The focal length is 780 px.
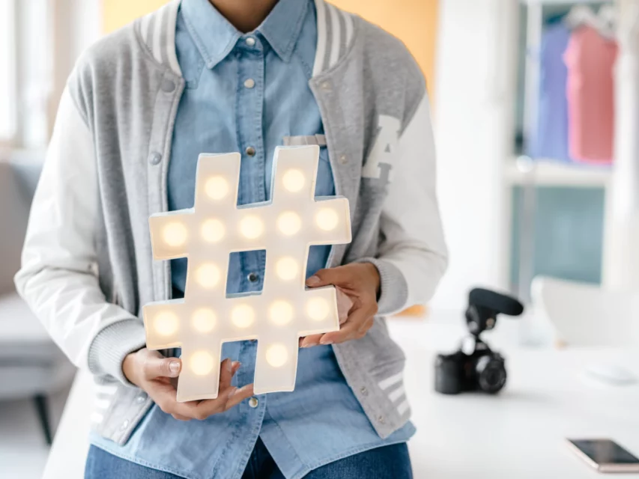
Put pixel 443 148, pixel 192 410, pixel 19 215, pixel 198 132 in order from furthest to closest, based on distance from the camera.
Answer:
pixel 443 148, pixel 19 215, pixel 198 132, pixel 192 410

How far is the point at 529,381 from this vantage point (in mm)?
1574

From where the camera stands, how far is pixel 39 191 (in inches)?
41.1

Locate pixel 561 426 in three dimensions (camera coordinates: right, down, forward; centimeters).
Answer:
(40, 31, 131)

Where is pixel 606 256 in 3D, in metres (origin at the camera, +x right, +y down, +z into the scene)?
(1.58, 0.09, 4.36)

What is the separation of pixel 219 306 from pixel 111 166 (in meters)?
0.31

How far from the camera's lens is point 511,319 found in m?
3.52

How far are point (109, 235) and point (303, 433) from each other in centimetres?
36

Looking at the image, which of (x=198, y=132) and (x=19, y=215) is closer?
(x=198, y=132)

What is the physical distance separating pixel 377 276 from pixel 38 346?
168cm

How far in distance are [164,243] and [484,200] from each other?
12.6ft

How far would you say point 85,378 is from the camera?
5.08 feet

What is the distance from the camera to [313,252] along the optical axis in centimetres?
100

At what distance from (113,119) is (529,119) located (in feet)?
10.6

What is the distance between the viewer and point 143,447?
947 mm

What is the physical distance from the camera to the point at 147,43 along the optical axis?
1038 millimetres

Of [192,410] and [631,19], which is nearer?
[192,410]

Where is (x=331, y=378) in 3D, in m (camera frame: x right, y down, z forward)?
(0.02, 0.18, 1.01)

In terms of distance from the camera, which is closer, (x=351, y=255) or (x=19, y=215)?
(x=351, y=255)

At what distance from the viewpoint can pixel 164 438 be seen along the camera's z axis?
0.95 m

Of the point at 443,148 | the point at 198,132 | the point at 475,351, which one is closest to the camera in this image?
the point at 198,132

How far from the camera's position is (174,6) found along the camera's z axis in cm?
107

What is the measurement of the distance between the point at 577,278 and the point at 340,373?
3871 millimetres
